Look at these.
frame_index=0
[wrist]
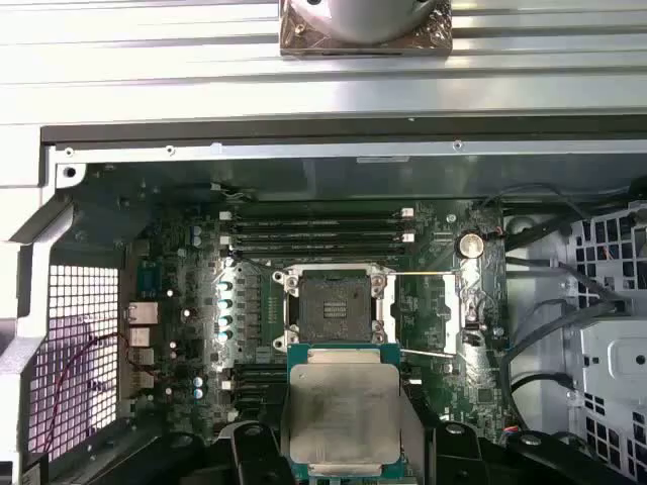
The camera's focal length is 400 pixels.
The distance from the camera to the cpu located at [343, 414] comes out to 15.9 centimeters.
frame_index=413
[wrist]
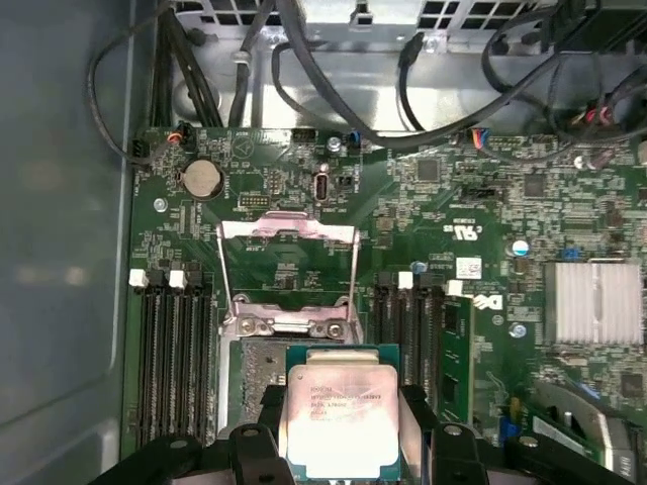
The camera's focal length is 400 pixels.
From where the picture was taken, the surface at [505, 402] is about 21.1 centimeters away.
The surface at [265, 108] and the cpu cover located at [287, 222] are 7.3 centimeters apart.
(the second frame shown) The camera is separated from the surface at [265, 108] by 23.7 centimeters.
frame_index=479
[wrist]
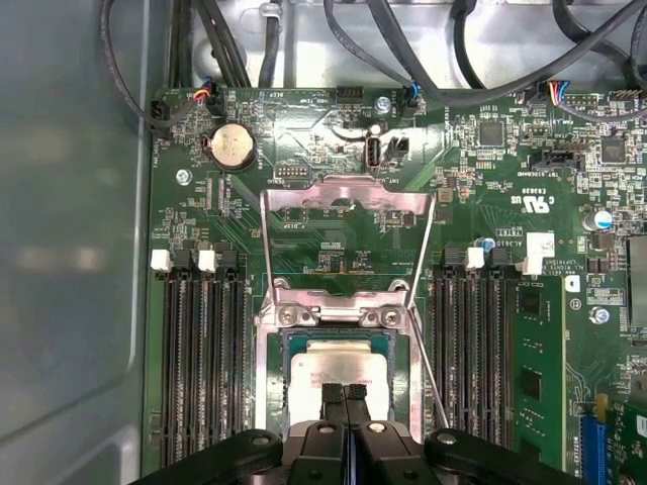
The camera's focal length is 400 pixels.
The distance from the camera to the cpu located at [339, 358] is 17.4 centimeters.
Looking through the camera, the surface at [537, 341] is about 16.2 centimeters away.
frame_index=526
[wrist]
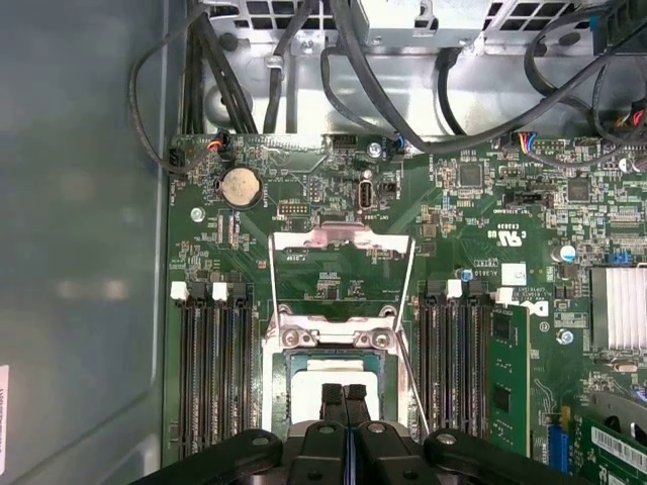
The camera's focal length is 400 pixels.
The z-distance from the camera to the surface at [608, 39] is 16.8 centimeters.
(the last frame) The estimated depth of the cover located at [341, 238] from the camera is 21.2 centimeters.
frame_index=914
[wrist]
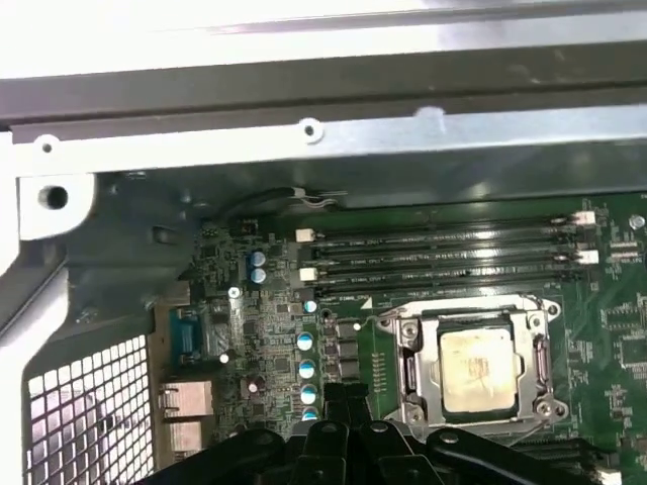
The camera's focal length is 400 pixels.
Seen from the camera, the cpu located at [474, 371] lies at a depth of 21.3 centimeters.
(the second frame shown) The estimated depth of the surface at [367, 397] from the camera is 15.5 centimeters.
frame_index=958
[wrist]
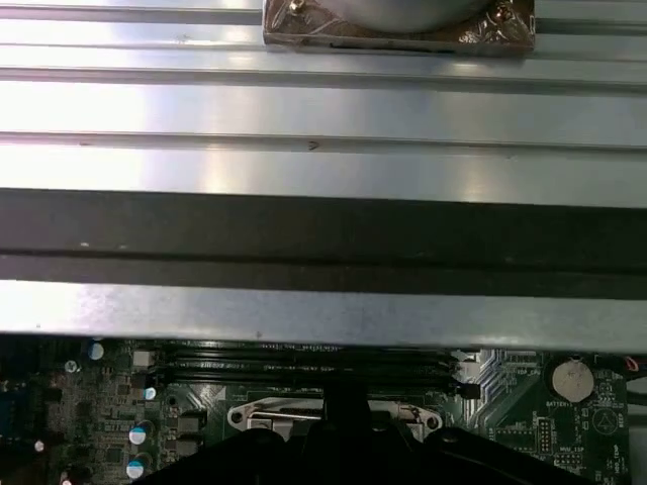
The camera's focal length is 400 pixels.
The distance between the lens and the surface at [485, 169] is 23.2 centimeters.
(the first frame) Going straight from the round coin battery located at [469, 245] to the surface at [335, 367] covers 21.2 centimeters.
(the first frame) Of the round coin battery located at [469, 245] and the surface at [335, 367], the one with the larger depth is the round coin battery located at [469, 245].
